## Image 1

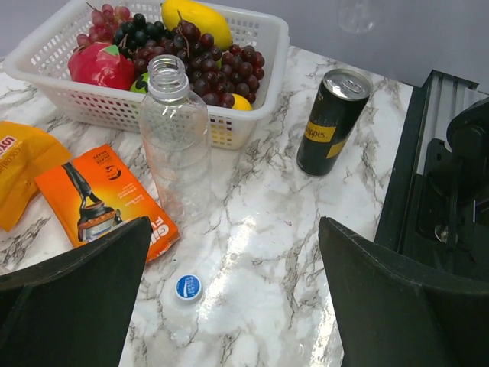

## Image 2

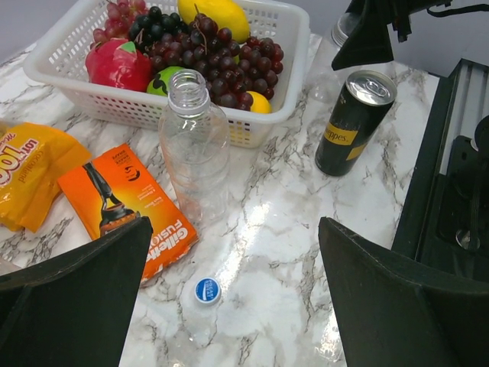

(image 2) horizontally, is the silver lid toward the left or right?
Right.
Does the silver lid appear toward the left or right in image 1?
Right.
